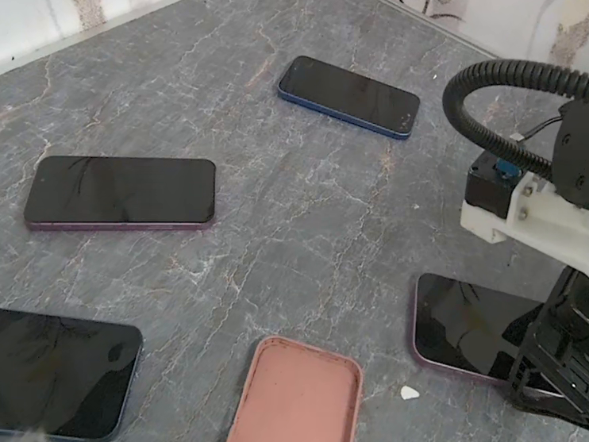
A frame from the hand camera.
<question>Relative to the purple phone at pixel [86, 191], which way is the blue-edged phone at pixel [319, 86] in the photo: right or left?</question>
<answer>right</answer>
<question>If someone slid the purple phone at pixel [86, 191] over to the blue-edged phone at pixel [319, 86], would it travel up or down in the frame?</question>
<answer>up</answer>
